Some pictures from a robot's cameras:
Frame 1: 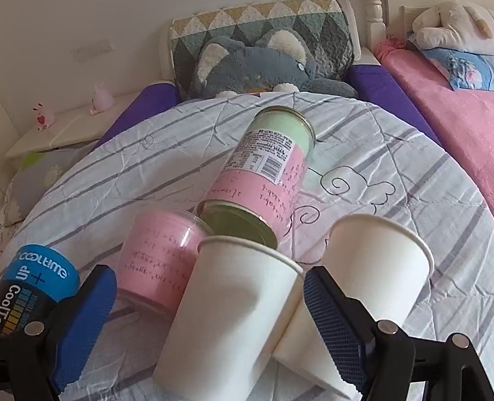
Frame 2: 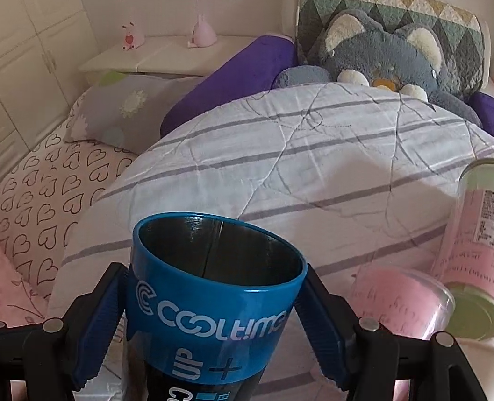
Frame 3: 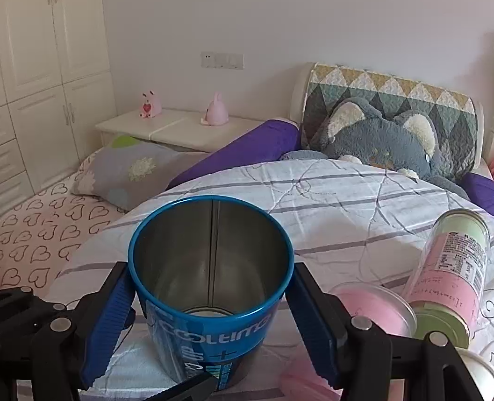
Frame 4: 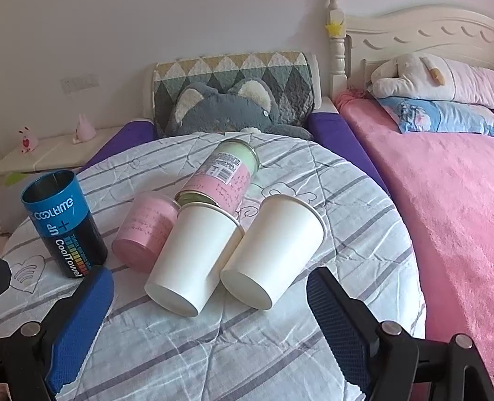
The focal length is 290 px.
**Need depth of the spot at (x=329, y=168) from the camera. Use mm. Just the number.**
444

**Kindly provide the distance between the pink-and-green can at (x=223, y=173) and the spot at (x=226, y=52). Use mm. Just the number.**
1082

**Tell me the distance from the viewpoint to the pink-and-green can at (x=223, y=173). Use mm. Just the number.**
333

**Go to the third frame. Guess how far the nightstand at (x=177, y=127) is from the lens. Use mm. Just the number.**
1349

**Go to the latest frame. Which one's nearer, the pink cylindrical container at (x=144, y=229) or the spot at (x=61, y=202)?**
spot at (x=61, y=202)

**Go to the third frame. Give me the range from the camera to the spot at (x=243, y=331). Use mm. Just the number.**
99

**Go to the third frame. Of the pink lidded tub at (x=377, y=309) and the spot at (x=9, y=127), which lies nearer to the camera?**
pink lidded tub at (x=377, y=309)

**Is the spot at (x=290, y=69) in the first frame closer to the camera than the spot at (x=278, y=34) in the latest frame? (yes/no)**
Yes

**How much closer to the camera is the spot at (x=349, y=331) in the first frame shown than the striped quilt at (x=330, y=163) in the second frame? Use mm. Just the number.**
191

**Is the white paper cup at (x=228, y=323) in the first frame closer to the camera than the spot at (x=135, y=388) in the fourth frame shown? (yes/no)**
Yes

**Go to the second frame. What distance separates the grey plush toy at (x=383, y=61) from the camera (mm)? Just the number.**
687

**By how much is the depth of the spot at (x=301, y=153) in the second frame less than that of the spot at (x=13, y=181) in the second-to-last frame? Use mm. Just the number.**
1060

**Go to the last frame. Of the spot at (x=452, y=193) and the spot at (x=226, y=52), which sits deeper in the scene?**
spot at (x=226, y=52)

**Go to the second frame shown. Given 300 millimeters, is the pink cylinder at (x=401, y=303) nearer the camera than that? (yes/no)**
Yes

